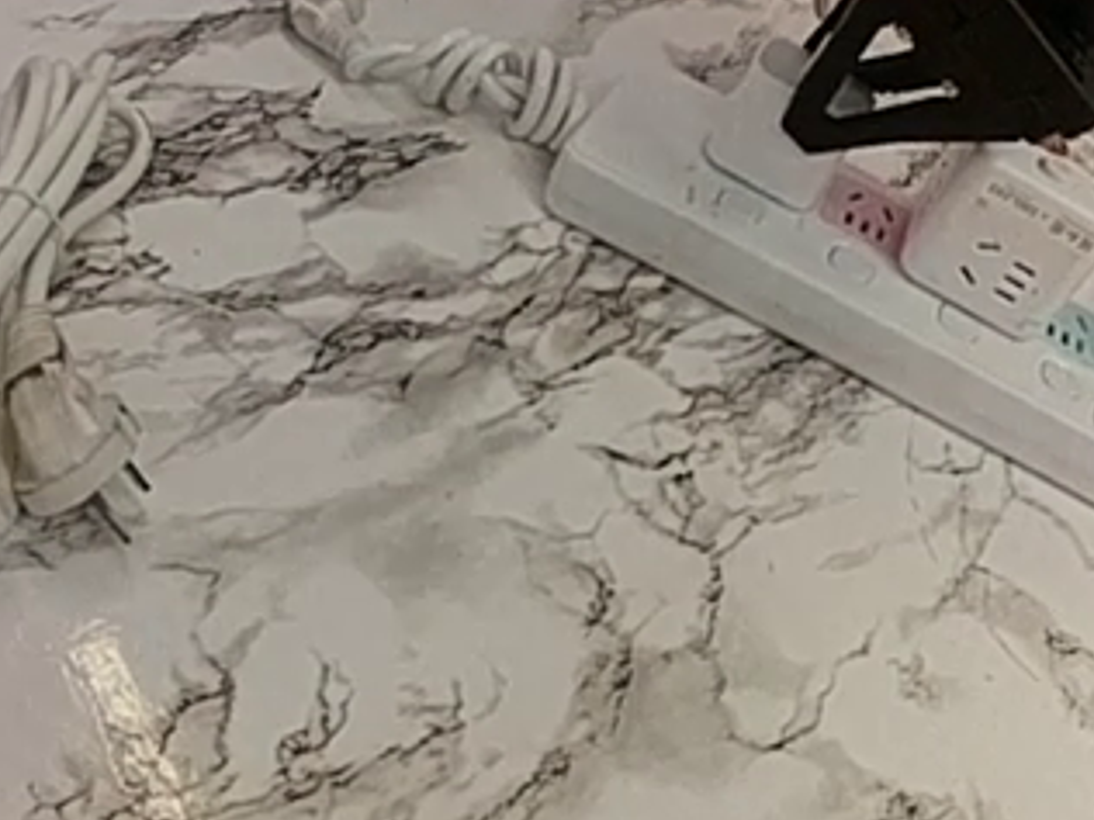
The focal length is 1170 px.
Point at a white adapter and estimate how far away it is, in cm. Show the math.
Position in the image: (1023, 223)
Edges: (941, 183), (1085, 279)
Apparent size = √((1085 − 941)² + (279 − 183)²) = 173 px
Actual size ≈ 5.8 cm
Distance from the camera = focal length × actual size / apparent size = 1170 × 5.8 / 173 = 39.2 cm
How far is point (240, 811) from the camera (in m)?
0.23
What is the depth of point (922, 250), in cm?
38.8
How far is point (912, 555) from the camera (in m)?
0.35
